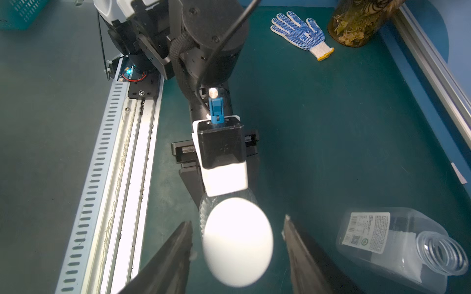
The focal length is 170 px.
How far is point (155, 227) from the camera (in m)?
0.322
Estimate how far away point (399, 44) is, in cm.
53.1
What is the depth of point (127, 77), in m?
0.442
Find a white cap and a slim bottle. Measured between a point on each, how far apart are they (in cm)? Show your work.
White cap: at (238, 237), depth ≈ 8.6 cm
Slim bottle: at (391, 240), depth ≈ 22.8 cm
Gap in the image plane ≈ 23.0 cm
Depth gap = 22.8 − 8.6 = 14.2 cm
Total distance = √(gap in the image plane² + depth gap²) = √(23.0² + 14.2²) = 27.0 cm
